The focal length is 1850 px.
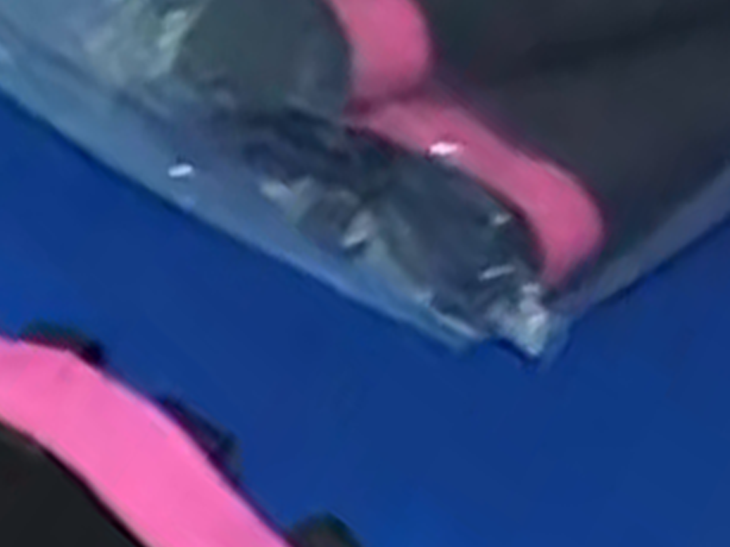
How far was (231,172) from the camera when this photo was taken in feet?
2.55

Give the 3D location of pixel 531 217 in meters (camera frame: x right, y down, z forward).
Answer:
(0.063, -0.021, 0.706)

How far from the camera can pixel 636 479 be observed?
0.83 m

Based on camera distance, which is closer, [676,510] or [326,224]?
[326,224]

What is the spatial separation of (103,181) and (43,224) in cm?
4.3

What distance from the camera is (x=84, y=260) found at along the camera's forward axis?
828 millimetres

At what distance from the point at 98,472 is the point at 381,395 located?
17.1 centimetres

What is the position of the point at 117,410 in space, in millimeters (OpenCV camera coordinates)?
(-89, 49, 667)

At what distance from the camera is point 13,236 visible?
33.07 inches

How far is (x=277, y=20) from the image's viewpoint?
0.76 m

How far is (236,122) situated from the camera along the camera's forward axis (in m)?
0.77

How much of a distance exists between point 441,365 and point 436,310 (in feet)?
0.11

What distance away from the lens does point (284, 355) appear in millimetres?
797

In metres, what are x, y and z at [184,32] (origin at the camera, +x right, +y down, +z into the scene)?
(-0.077, -0.103, 0.786)

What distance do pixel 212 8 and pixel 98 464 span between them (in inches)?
8.77

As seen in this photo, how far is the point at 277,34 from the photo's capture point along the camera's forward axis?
2.497ft

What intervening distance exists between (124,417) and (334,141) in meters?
0.15

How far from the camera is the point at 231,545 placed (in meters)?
0.62
